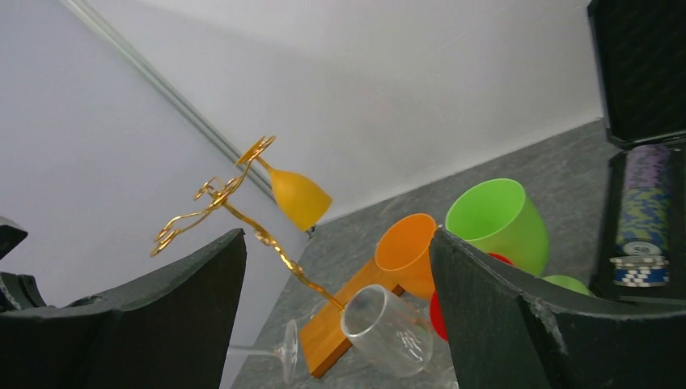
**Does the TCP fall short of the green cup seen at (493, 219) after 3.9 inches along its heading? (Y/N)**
Y

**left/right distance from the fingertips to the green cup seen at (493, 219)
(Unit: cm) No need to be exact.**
Right by 17 centimeters

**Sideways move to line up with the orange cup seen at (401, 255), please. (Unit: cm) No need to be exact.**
Right by 8 centimeters

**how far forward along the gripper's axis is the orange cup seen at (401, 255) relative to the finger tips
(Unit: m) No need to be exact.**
0.13 meters

